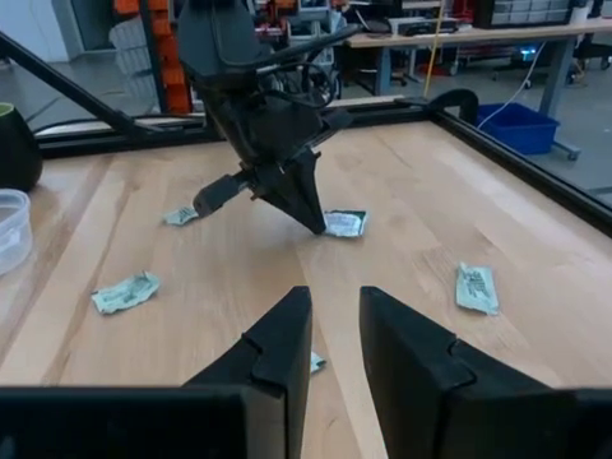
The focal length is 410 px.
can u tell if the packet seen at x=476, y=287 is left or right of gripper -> Measured against the claw, the packet seen at x=476, y=287 lies right.
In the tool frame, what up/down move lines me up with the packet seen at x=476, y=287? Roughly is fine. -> In the tool frame, the vertical correction needed to align with the packet seen at x=476, y=287 is 4 inches down.
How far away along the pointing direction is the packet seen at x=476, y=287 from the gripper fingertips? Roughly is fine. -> Along where the gripper points, the separation between its tips and the packet seen at x=476, y=287 is 8 inches.
